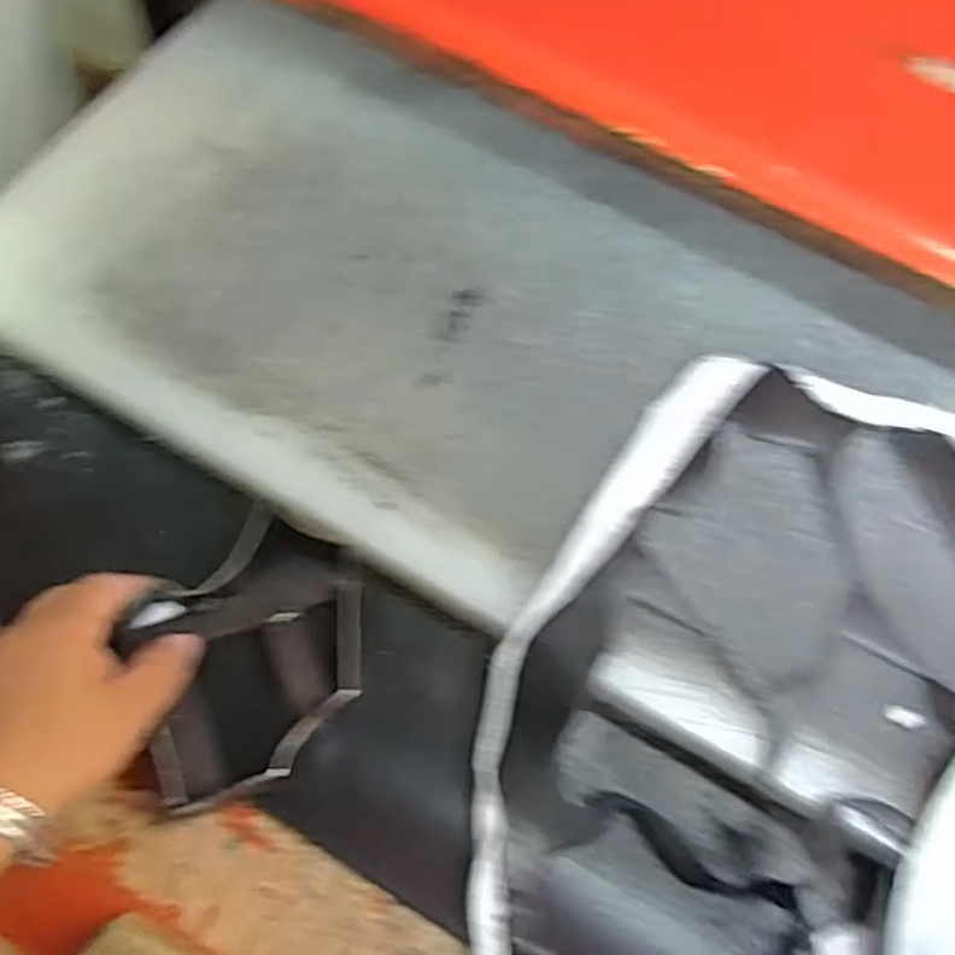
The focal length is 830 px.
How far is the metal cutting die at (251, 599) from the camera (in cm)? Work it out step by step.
Opposite edges: (150, 758), (361, 582)
Physical size ≈ 13.9 cm
Size in pixels = √((361 − 150)² + (758 − 582)²) = 275 px
Depth = focal length × physical size / size in pixels = 830 × 13.9 / 275 = 42.0 cm
